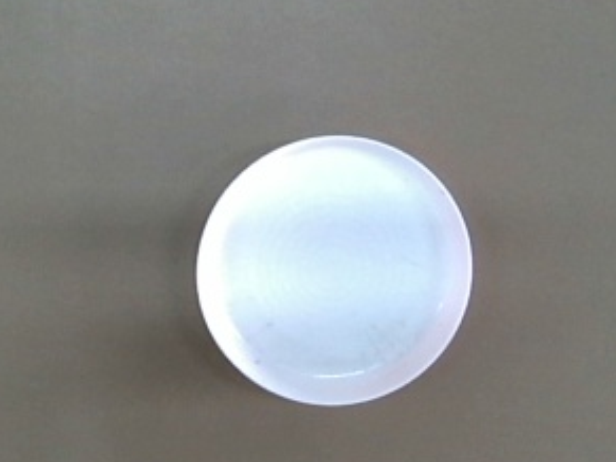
**Question:** dist point (521, 242) to the white plate at (333, 270)? Tell me briefly.
**Answer:** Straight line: 13.2 cm.

**Question:** Calculate the distance from point (70, 335) to point (449, 166). Tell me briefly.
**Answer:** My estimate is 28.6 cm.

**Question:** What depth would a depth sensor at the camera report for the white plate at (333, 270)? Tell me briefly.
**Answer:** Around 56.7 cm.

**Question:** depth from camera for point (449, 166)
Tell me briefly.
**Answer:** Estimated at 56.7 cm.

**Question:** How far does the camera sit from point (140, 83)? Tell me briefly.
**Answer:** It's 53.8 cm away.

**Question:** Does point (583, 28) lie beyond 100 cm of the camera?
**Answer:** No.

**Question:** what is distance of point (521, 242) to the camera
Tell me briefly.
**Answer:** Looks like 58.1 cm.

**Question:** What distance is point (70, 335) from the camera at? Tell me briefly.
**Answer:** Maybe 56.1 cm.

